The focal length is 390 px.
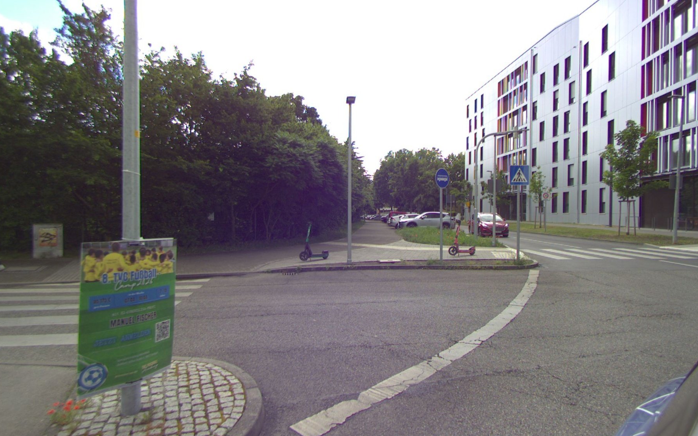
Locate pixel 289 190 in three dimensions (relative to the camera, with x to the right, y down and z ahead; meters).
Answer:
(-2.92, -1.29, 18.83)

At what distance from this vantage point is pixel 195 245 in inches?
650

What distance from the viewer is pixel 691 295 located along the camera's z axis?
718 cm

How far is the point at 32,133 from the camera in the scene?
11.5 m

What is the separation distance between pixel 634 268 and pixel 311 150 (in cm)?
1203

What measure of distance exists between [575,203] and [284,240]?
34939mm

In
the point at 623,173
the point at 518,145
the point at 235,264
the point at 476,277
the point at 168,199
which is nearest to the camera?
the point at 476,277

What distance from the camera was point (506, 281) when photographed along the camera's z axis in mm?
8857

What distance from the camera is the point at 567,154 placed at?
42.5 m

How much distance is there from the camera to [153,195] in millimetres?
16153

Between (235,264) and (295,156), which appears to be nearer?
(235,264)

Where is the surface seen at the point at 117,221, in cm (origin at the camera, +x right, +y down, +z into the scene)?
(-1034, 14, 1697)

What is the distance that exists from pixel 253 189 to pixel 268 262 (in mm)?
6463

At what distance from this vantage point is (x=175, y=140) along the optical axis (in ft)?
51.2

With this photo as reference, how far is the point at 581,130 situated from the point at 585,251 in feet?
100

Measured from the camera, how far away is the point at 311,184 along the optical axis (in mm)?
20840

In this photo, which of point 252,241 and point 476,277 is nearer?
point 476,277

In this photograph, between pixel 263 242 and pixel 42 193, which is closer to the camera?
pixel 42 193

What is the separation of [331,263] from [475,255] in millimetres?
4960

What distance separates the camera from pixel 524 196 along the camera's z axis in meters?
48.9

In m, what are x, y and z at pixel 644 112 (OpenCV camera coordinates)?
(22.29, -7.66, 29.71)

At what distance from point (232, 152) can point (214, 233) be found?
13.3 ft

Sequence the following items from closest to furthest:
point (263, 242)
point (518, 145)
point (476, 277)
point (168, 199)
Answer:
1. point (476, 277)
2. point (168, 199)
3. point (263, 242)
4. point (518, 145)
